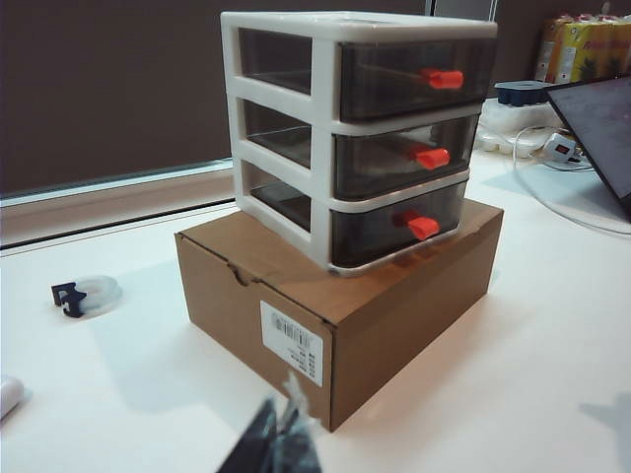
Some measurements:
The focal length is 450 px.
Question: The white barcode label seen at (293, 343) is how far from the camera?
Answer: ~29.5 centimetres

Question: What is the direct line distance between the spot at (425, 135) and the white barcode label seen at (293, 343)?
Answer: ~16.4 centimetres

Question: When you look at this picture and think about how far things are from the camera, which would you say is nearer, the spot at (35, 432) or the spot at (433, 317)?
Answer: The spot at (35, 432)

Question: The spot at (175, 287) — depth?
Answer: ~45.1 centimetres

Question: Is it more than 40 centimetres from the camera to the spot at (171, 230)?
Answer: Yes

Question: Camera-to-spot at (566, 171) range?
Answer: ~77.2 centimetres

